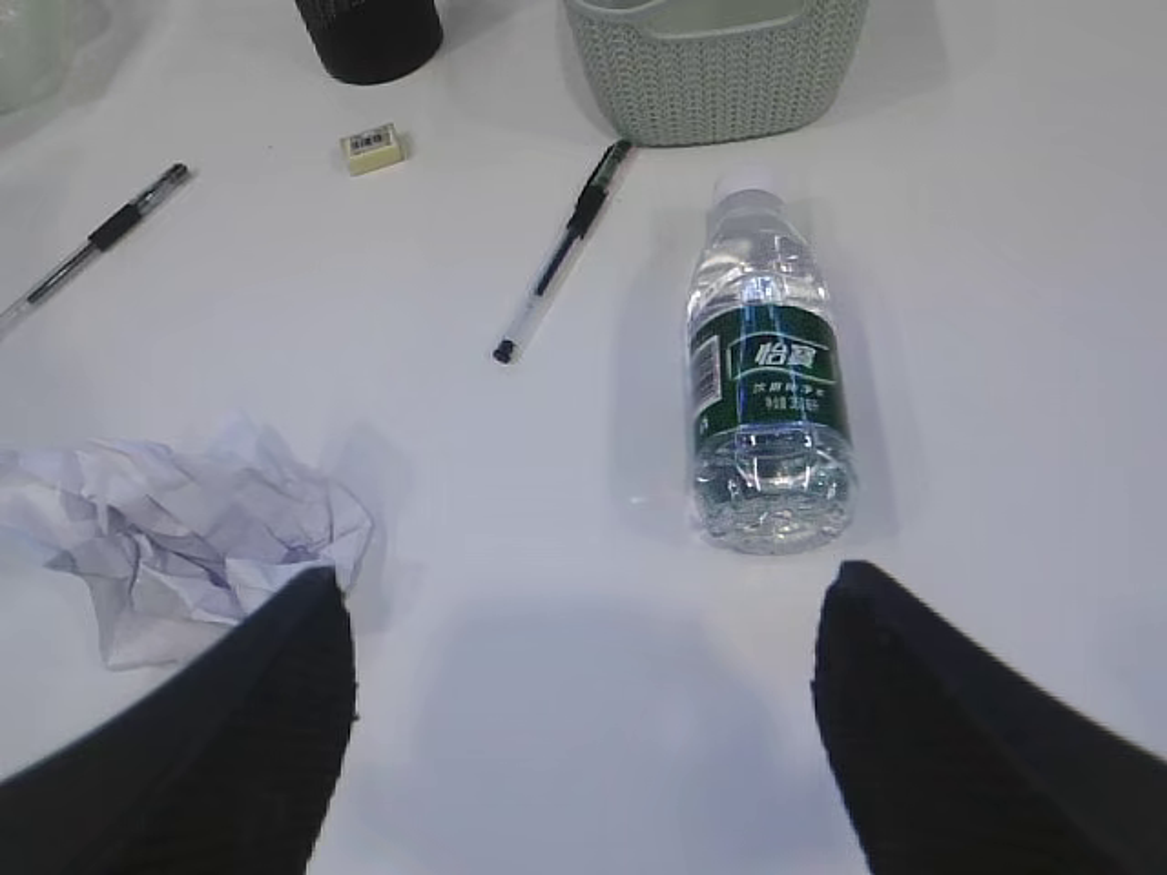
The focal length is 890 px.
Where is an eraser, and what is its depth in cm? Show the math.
Pixel: (371, 148)
Opposite edges: (346, 159), (403, 140)
Size in the image = √((403 - 346)² + (159 - 140)²) = 60 px
Physical size ≈ 3.4 cm
Distance from the camera = focal length · physical size / size in the image = 890 · 3.4 / 60 = 50.4 cm
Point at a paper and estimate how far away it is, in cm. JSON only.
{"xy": [174, 529], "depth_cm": 32.5}
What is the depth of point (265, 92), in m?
0.568
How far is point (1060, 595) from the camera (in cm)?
33.2
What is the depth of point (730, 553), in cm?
35.9
